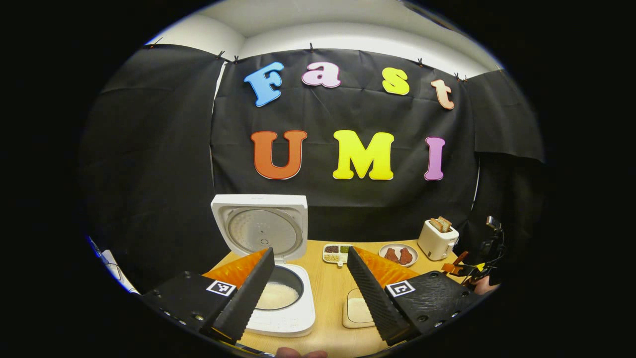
How far off is the surface at (283, 260) from whoever took this picture? Answer in a sentence.
By my estimate, the surface at (283, 260) is 40cm from the camera.
How far from the camera would you say the divided dish at pixel (335, 252) is? Answer in a sentence.
The divided dish at pixel (335, 252) is at a depth of 62cm.
What distance is the surface at (337, 119) from the camera at? Tell me briefly.
The surface at (337, 119) lies at roughly 78cm from the camera.
The surface at (307, 143) nearer to the lens than the surface at (227, 222)?
no
Which sits closer to the camera, the surface at (225, 255) or the surface at (184, 187), in this frame? Answer in a sentence.
Between the surface at (225, 255) and the surface at (184, 187), the one that comes first in depth is the surface at (184, 187).
At what distance from the camera does the surface at (307, 257) appear? Tell me briefly.
The surface at (307, 257) is at a depth of 59cm.
